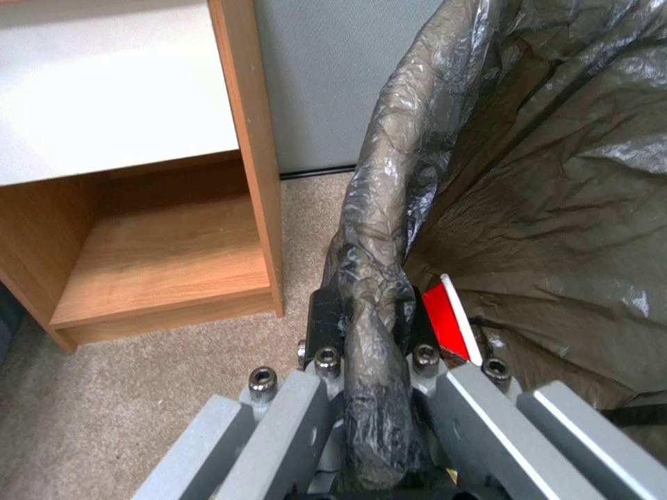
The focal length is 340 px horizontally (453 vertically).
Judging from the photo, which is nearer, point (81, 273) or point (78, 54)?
point (78, 54)

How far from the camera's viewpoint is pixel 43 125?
0.371 metres

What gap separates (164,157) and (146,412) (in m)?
0.313

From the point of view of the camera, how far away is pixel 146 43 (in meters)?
0.340

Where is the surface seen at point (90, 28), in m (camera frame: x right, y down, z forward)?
(-0.234, -0.164, 0.326)

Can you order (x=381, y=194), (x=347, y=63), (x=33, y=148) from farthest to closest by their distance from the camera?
1. (x=347, y=63)
2. (x=33, y=148)
3. (x=381, y=194)

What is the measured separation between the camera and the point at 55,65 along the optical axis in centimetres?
34.0

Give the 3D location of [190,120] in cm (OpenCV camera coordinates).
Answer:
(-16.5, -11.6, 39.2)

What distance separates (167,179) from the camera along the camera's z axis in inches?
29.03

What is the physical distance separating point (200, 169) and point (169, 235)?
15.7 cm

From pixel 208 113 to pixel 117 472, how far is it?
1.336ft

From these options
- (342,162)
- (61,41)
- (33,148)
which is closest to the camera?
(61,41)

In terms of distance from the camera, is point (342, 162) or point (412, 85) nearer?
point (412, 85)

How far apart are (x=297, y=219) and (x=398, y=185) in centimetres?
63.7

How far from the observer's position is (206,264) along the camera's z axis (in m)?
0.602

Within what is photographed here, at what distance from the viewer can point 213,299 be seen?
567mm

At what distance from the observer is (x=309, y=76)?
69.3 centimetres

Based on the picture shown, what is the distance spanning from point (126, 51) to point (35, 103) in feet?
0.375

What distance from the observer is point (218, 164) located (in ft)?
2.485

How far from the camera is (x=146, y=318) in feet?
1.947

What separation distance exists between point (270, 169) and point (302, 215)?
0.142 meters

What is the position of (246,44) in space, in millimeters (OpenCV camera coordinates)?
(-122, -224, 481)

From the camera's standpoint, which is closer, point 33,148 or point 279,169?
point 33,148
